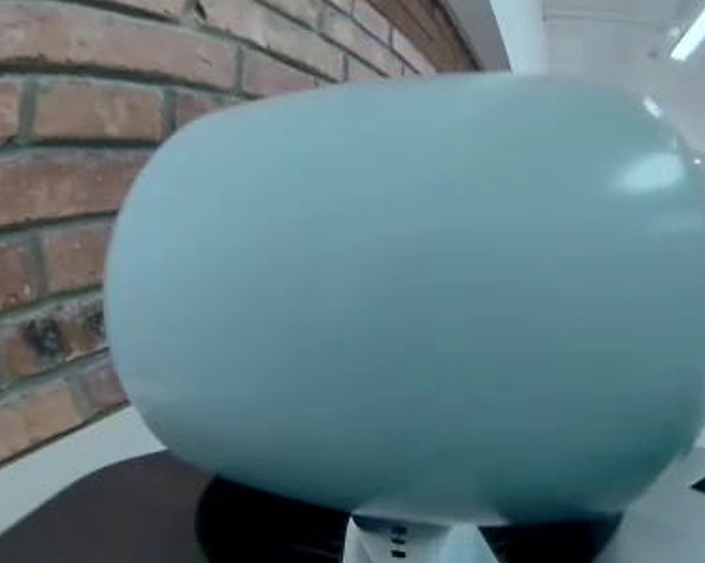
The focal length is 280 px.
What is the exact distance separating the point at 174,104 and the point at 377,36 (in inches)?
15.22

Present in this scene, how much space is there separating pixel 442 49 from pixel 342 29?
1.411ft

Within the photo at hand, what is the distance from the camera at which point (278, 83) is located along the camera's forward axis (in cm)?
30.2

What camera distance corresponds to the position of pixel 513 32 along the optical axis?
663 mm

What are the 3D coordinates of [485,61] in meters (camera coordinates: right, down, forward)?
(0.423, -0.751, 0.740)

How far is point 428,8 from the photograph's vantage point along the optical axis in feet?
1.625

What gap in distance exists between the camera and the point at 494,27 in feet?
1.716

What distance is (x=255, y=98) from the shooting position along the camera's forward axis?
0.937 ft

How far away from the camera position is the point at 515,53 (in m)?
0.735

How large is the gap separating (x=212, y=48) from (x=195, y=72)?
0.110ft

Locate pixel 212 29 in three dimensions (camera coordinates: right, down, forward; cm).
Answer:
(-15.1, -24.7, 21.9)

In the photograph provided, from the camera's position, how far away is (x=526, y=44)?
3.017 feet

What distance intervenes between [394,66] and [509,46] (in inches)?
21.37

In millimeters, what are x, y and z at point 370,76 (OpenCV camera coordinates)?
(20, -354, 426)

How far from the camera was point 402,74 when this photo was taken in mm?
498

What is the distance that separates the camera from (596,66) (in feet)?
6.190
